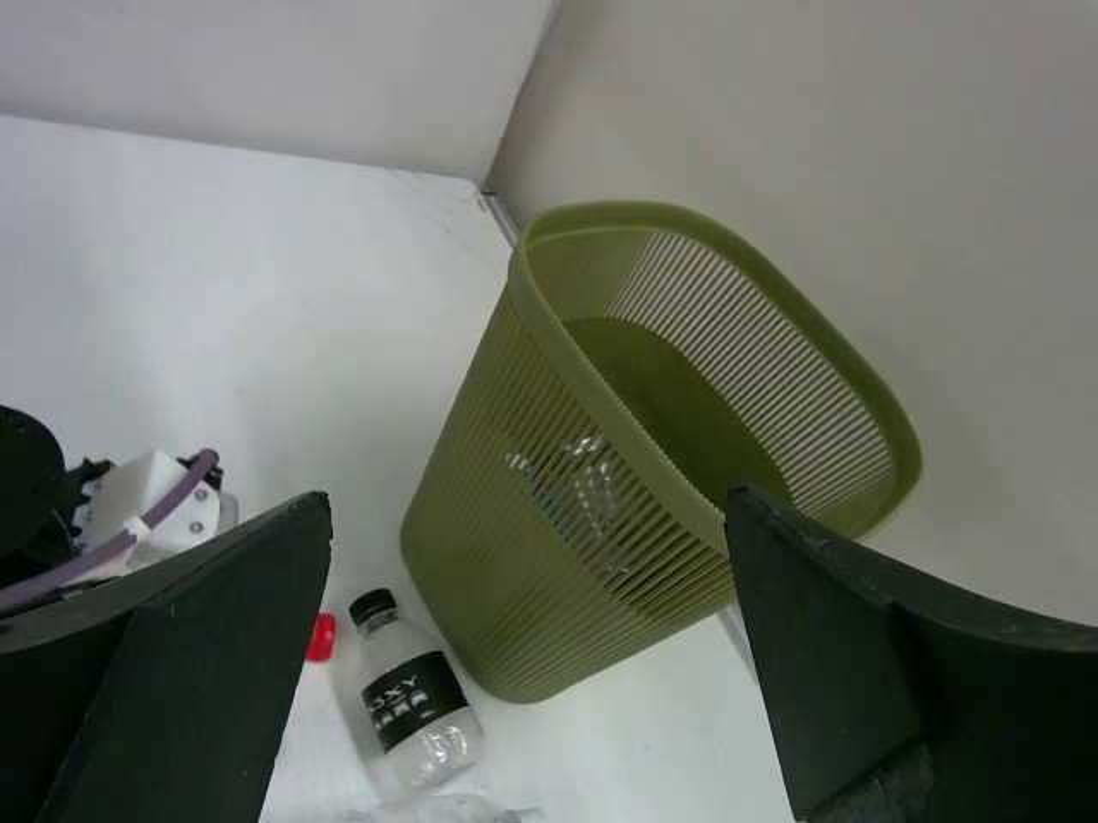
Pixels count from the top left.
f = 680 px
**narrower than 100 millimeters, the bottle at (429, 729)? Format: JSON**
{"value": true}

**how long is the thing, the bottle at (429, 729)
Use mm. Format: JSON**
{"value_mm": 133}

